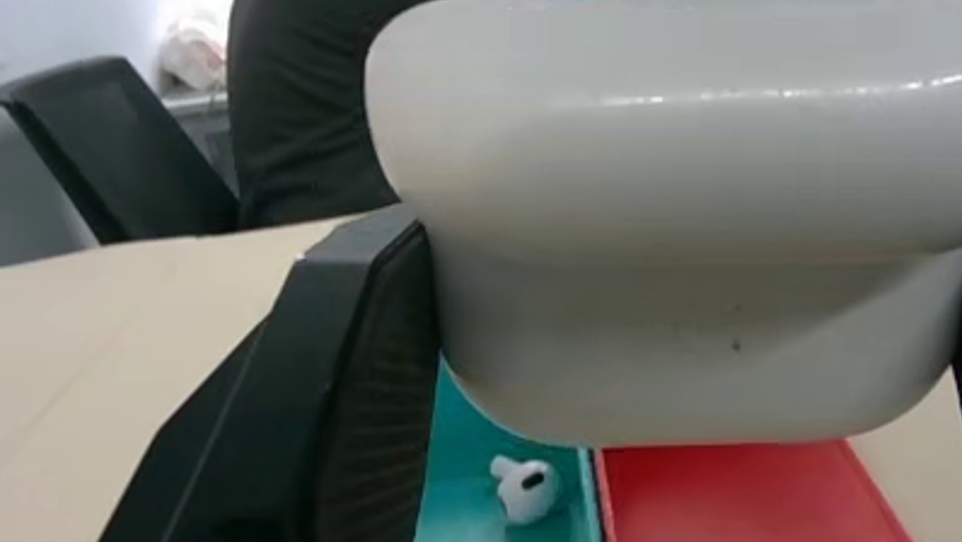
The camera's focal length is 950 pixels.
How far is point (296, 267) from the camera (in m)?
0.081
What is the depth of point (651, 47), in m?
0.076
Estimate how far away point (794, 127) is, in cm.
7.1
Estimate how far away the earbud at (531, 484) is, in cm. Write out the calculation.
True size ≈ 2.0 cm
Edges: (498, 496), (556, 477)
Apparent size = √((556 - 498)² + (496 - 477)²) = 61 px
Depth = focal length × true size / apparent size = 950 × 2.0 / 61 = 31.1 cm
